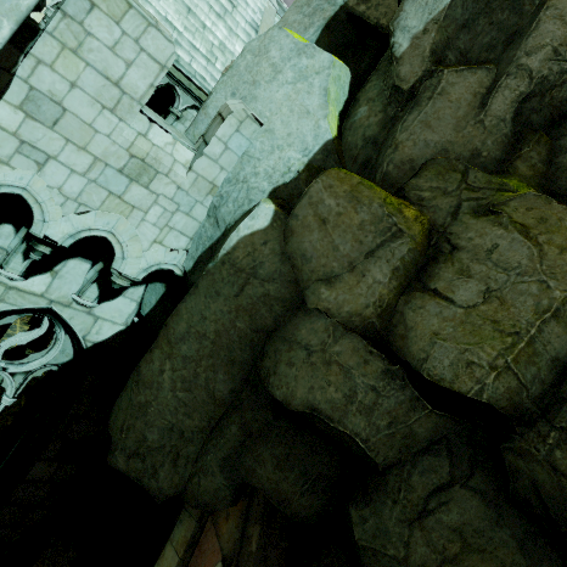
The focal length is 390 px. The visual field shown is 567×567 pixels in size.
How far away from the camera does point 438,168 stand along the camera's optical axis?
572 cm

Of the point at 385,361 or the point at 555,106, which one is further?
the point at 555,106

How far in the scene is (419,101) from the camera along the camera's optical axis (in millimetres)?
5971

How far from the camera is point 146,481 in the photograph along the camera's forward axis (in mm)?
6752

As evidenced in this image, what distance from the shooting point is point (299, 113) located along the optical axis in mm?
6277

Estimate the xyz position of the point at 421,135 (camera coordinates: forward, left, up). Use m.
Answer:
(5.84, -2.17, 2.33)

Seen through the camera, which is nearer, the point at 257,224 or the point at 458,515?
the point at 458,515

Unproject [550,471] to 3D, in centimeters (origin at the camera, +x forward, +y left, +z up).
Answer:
(383, -257, -179)

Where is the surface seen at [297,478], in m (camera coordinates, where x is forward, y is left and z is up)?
(5.47, -0.20, -2.58)

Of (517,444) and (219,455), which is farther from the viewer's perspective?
(219,455)

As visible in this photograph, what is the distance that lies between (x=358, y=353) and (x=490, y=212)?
2.55 m

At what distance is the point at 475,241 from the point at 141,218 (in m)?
4.88

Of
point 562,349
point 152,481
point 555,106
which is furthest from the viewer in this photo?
point 152,481

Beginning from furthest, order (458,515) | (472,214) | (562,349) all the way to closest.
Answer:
(472,214)
(458,515)
(562,349)

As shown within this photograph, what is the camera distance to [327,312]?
536 centimetres

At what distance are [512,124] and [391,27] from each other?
2663 mm

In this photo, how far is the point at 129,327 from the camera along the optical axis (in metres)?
7.94

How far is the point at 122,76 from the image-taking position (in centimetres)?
513

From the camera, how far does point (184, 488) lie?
6.49m

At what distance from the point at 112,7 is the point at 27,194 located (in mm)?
2684

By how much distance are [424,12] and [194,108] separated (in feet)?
25.4

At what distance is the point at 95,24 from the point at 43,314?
16.5 ft

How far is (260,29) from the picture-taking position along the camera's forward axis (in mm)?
14879
